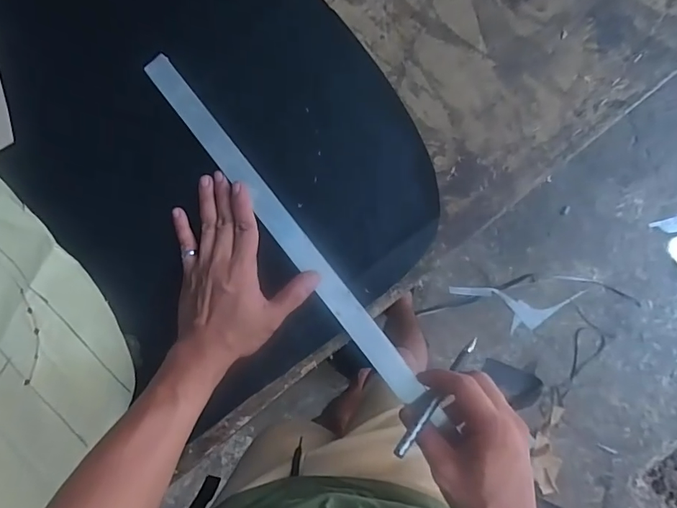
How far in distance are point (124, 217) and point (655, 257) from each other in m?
1.341

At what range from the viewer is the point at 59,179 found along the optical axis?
0.493 metres

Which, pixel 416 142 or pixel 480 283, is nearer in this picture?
pixel 416 142

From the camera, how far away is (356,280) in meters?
0.454

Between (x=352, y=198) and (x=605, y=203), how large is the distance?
3.659ft

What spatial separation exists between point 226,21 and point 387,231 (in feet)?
0.948

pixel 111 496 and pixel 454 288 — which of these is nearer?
pixel 111 496

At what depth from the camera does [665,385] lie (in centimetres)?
129.2

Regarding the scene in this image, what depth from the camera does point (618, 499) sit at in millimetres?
1298

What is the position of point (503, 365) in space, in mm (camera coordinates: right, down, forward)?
(456, 312, 1321)

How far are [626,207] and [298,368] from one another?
1199 mm

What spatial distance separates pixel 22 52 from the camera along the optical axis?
1.629 ft

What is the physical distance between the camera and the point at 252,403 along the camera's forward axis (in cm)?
45.9

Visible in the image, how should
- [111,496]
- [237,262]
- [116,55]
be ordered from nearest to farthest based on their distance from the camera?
1. [111,496]
2. [237,262]
3. [116,55]

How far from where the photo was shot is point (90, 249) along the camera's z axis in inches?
19.93

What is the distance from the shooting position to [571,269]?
1306mm

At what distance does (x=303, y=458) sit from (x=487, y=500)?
0.243 meters

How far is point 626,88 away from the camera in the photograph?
0.446 meters

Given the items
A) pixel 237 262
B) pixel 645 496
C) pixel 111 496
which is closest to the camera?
pixel 111 496

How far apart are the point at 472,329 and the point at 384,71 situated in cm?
99.5

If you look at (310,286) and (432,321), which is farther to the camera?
(432,321)

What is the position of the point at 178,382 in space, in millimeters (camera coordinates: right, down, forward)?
(-137, 110, 385)

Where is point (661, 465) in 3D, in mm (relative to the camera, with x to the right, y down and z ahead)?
(857, 565, 1293)
